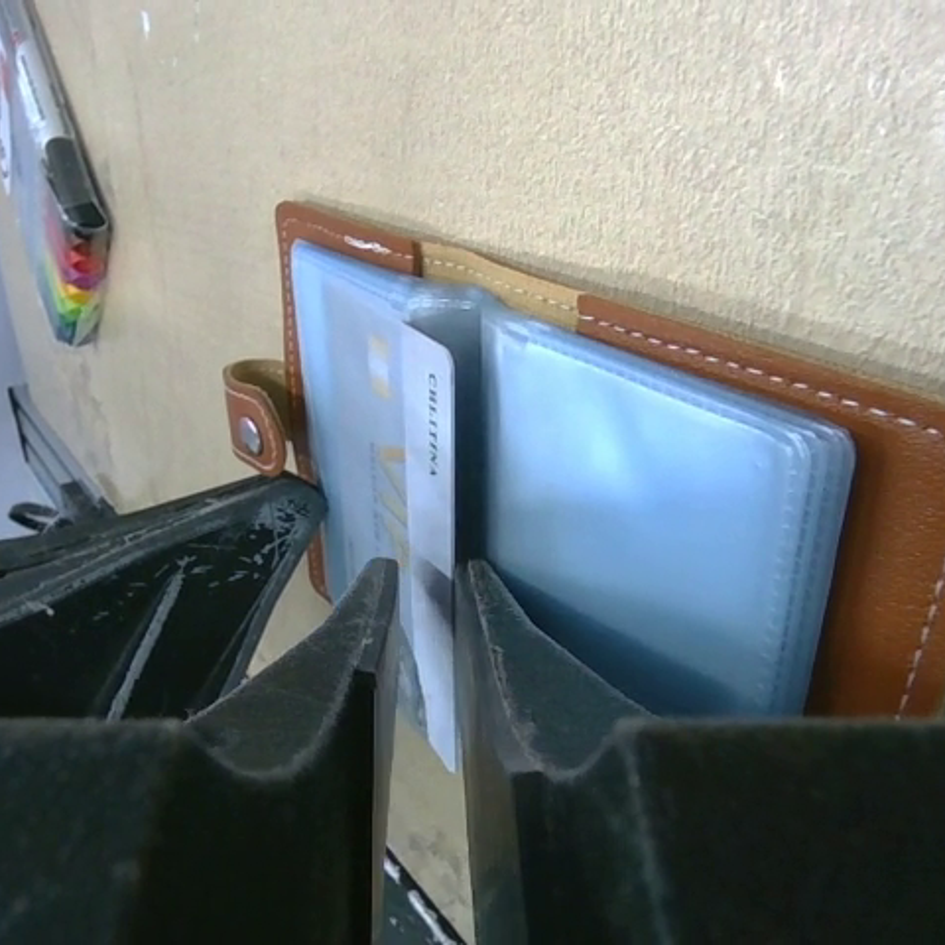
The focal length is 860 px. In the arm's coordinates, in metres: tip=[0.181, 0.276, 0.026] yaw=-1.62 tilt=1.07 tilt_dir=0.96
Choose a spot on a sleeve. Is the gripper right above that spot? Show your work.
Sleeve: pixel (365, 430)
Spot straight below the gripper: (442, 568)
Error right in the picture ≈ -0.031 m
Error up in the picture ≈ 0.017 m
Picture right, in the arm's axes = (cos(yaw), sin(yaw)) = (cos(-1.62), sin(-1.62)) = (-0.049, -0.999)
Picture up, in the arm's axes = (-sin(yaw), cos(yaw)) = (0.999, -0.049)
Move = error right × picture right + error up × picture up = -0.031 × (-0.049, -0.999) + 0.017 × (0.999, -0.049) = (0.019, 0.030) m
Target = tip + move = (0.181, 0.276) + (0.019, 0.030) = (0.200, 0.306) m
Length of the move = √(0.019² + 0.030²) = 0.036 m
Lined up (within 0.02 m)? 0.036 ≥ 0.02, so no
